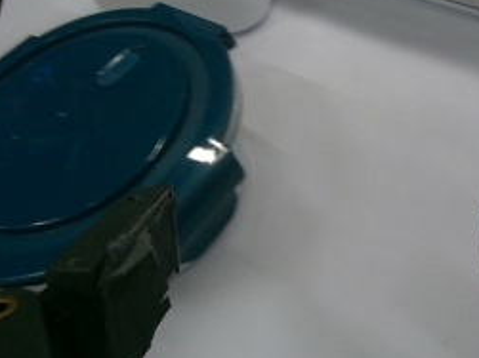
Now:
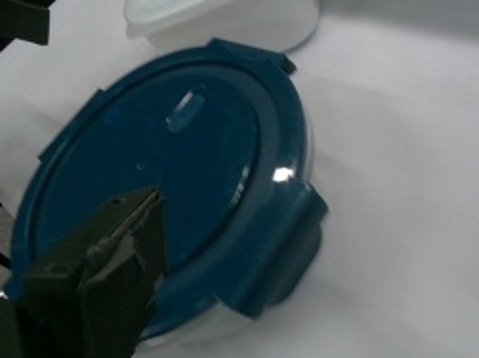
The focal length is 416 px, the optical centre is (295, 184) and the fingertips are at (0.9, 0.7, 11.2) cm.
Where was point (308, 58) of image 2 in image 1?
[254, 42]
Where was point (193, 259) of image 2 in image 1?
[102, 207]
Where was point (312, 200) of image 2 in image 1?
[229, 164]
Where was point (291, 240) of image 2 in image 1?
[203, 199]
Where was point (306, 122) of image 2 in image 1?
[236, 92]
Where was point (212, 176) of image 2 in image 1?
[134, 130]
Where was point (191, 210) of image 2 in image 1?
[106, 158]
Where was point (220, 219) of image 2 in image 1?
[136, 172]
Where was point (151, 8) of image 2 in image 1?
out of view
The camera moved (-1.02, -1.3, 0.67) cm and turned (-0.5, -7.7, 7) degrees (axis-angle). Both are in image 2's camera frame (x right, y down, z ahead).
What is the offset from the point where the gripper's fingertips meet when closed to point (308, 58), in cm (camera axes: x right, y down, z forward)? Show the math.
Same point in image 1: (254, 42)
Lens distortion: small
With the camera's turn undone = (254, 42) rotated by (0.5, 7.7, -7) degrees = (293, 42)
Shift in y = 42 − 58 = -16 px
Pixels from centre = 42 − 184 = -142 px
Depth = (focal length × move down − pixels from centre × move ahead) ÷ shift = (416 × (-1.3) − (-142) × 0.67) ÷ (-16) = (-540.8 − (-95.14)) ÷ (-16) = -445.66 ÷ (-16) = 27.9 cm
Right of the camera = (x − centre x) × depth ÷ focal length = (308 − 295) × 27.9 ÷ 416 = 0.9 cm
Down from the camera = (y − centre y) × depth ÷ focal length = (58 − 184) × 27.9 ÷ 416 = -8.5 cm
Offset = (right, down, depth) − fingertips = (0.9, -8.5, 27.9) − (0.9, 0.7, 11.2) = (0.0, -9.2, 16.7) cm
Between the fingers? no
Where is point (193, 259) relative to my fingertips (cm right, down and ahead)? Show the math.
Same point in image 1: (102, 207)
Lens distortion: small
With the camera's turn undone = (102, 207) rotated by (0.5, 7.7, -7) degrees = (170, 221)
Shift in y = 221 − 259 = -38 px
Pixels from centre = 221 − 184 = 37 px
Depth = (focal length × move down − pixels from centre × move ahead) ÷ shift = (416 × (-1.3) − 37 × 0.67) ÷ (-38) = (-540.8 − 24.79) ÷ (-38) = -565.59 ÷ (-38) = 14.9 cm
Right of the camera = (x − centre x) × depth ÷ focal length = (193 − 295) × 14.9 ÷ 416 = -3.7 cm
Down from the camera = (y − centre y) × depth ÷ focal length = (259 − 184) × 14.9 ÷ 416 = 2.7 cm
Offset = (right, down, depth) − fingertips = (-3.7, 2.7, 14.9) − (0.9, 0.7, 11.2) = (-4.6, 2.0, 3.7) cm
Between the fingers? no
